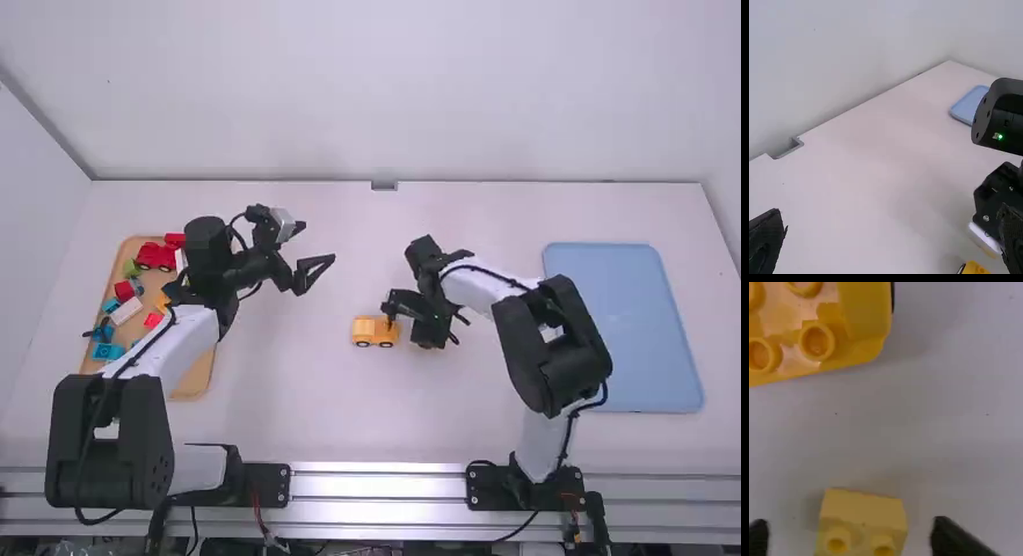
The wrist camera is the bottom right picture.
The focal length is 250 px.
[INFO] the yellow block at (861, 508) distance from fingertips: 1.0 cm
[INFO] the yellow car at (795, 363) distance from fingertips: 6.3 cm
